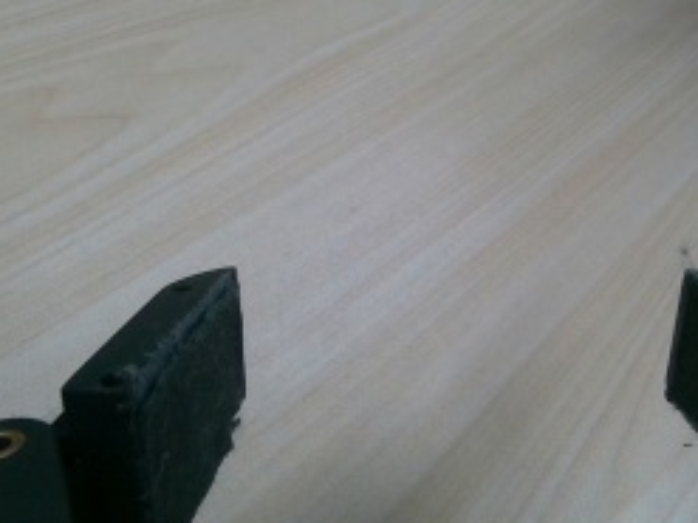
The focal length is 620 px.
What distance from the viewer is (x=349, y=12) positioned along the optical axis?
0.770 feet

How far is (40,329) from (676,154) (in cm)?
21.2

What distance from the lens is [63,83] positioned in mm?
192

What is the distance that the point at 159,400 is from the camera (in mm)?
69

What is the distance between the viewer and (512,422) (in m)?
0.149

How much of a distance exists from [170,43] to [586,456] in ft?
0.587

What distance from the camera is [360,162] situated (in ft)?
0.627

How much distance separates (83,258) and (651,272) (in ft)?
0.530

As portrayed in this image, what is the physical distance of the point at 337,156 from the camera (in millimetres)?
191

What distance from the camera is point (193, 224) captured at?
6.66 inches

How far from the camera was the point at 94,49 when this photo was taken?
20.2cm

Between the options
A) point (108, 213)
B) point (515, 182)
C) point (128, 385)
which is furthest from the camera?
point (515, 182)

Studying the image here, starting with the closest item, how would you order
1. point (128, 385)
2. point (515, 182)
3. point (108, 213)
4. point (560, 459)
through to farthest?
point (128, 385) < point (560, 459) < point (108, 213) < point (515, 182)

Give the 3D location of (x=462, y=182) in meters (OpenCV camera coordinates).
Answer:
(0.036, -0.025, 0.193)

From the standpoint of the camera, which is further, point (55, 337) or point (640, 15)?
point (640, 15)

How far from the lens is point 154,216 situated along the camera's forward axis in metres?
0.169

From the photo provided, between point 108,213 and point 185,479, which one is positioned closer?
point 185,479

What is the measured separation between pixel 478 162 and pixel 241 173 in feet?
0.249

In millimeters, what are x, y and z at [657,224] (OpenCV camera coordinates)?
(102, -12, 195)

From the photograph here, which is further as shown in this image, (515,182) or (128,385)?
(515,182)

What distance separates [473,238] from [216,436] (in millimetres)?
114

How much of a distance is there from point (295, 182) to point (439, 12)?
0.111m

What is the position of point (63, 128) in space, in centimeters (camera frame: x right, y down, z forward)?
(-8.0, -3.8, 18.2)
